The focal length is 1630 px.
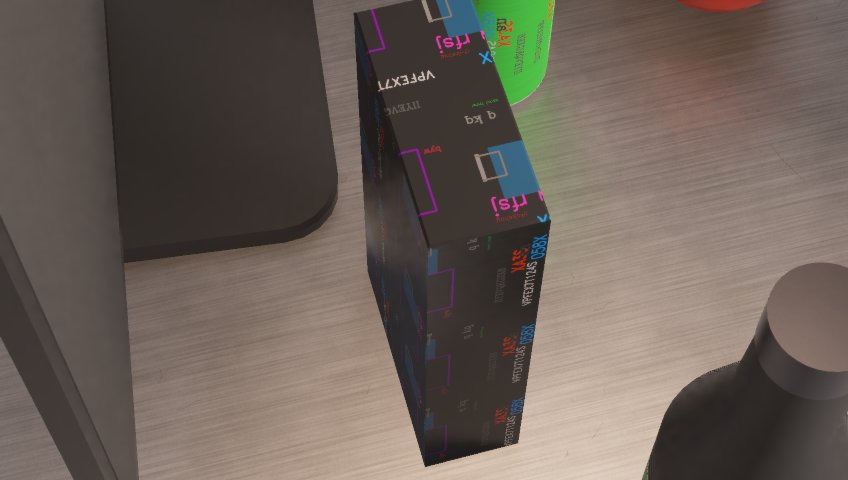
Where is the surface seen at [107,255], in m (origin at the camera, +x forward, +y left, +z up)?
(0.518, 0.101, -0.005)

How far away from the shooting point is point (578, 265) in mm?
669

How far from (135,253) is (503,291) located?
207 millimetres

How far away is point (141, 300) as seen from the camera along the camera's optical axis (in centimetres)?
66.0

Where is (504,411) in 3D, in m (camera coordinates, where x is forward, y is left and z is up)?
(0.598, -0.030, -0.063)

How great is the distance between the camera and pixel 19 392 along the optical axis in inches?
25.20

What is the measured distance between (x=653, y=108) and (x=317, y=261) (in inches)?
6.37

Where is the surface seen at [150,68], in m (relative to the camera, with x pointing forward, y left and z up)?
(0.703, 0.118, 0.074)

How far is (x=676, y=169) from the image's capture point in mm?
691

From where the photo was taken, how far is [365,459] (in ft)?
2.058

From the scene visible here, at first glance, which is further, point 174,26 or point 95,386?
point 174,26

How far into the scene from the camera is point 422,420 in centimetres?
59.4

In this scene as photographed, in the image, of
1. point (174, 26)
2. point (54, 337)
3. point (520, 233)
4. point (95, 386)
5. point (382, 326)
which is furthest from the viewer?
point (174, 26)

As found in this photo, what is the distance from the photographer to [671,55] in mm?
720

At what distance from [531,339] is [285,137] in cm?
18.4

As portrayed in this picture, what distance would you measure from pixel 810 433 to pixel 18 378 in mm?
339

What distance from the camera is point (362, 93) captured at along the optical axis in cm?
54.1

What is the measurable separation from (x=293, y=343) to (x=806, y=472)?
0.260 metres

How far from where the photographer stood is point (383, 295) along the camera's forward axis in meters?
0.626

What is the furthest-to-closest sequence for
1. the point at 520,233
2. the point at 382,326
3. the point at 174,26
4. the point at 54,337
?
the point at 174,26
the point at 382,326
the point at 520,233
the point at 54,337

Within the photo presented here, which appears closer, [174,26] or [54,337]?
[54,337]

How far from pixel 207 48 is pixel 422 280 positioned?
9.70 inches

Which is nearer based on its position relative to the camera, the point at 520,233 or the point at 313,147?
the point at 520,233
